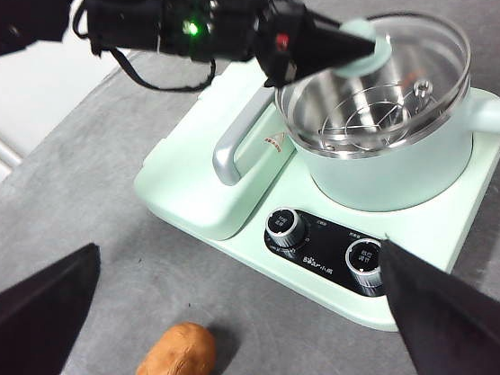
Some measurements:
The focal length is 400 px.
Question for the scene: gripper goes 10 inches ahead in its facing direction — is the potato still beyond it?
No
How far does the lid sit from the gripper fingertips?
Approx. 12.0 inches
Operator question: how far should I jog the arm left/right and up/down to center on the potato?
Left by 2.2 inches and down by 8.9 inches
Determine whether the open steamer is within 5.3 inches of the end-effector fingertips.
No
